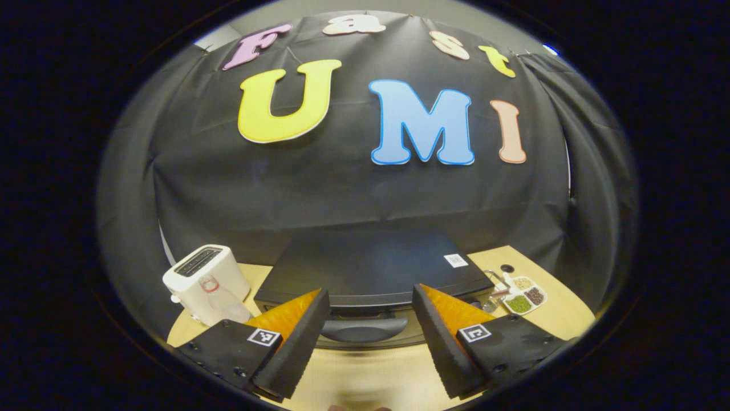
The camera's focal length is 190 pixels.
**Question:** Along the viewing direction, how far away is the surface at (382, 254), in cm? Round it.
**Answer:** 32 cm.

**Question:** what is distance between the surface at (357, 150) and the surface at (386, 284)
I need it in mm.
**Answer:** Roughly 393 mm.

